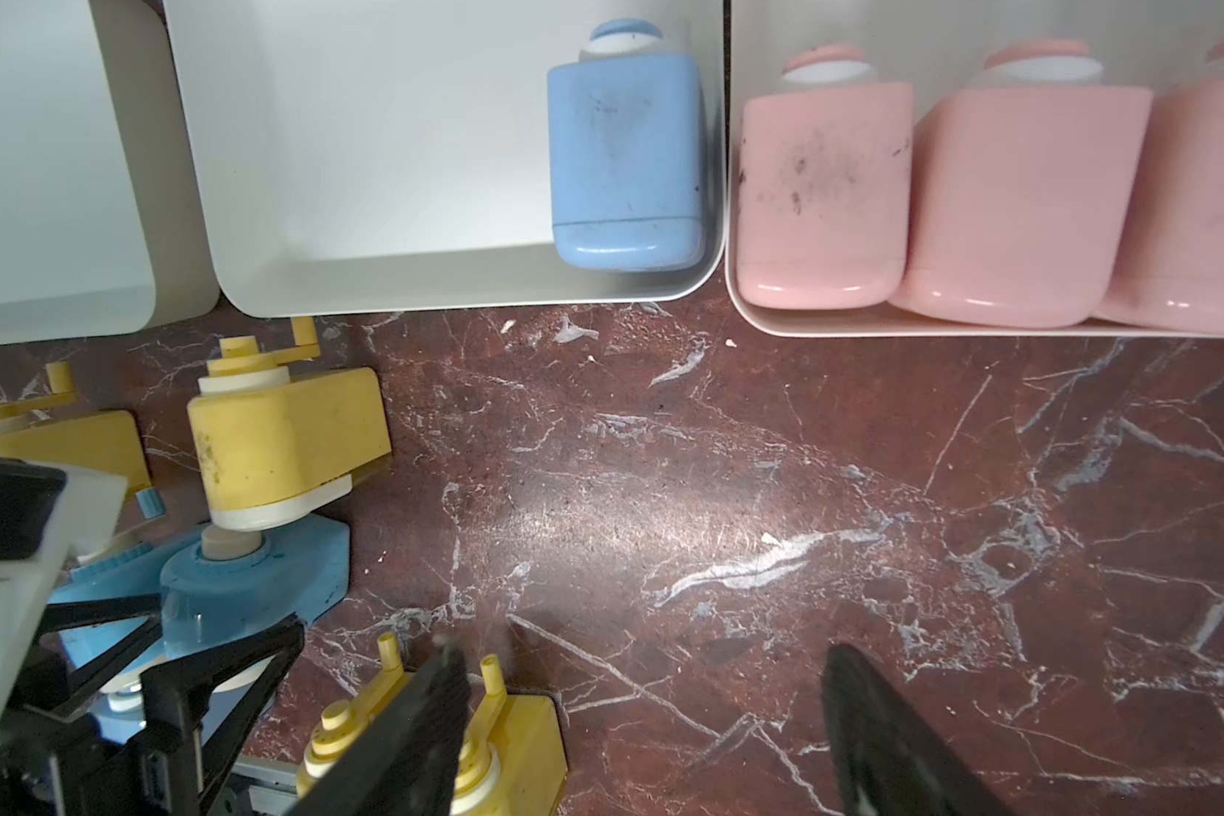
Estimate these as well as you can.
Going from the white tray at pixel 362,69 to the end pink sharpener at pixel 827,136, what are the camera-frame left/right, up/down and forward/back distances?
=> 20.8 cm to the right, 8.6 cm down, 11.1 cm back
In the wrist camera's frame, what's the left/right, up/down and forward/back translation from the end pink sharpener at pixel 827,136 to the light blue pencil sharpener at pixel 621,99?
=> 6.5 cm to the left, 1.6 cm up, 1.1 cm forward
Would the robot find the end pink sharpener at pixel 827,136 too wide for its fingers, which open to 3 cm? Write 1 for yes and 0 for no.
=> 1
In terms of width, is the light blue pencil sharpener at pixel 621,99 smaller than 10 cm? Write 1 for yes and 0 for no.
=> 1
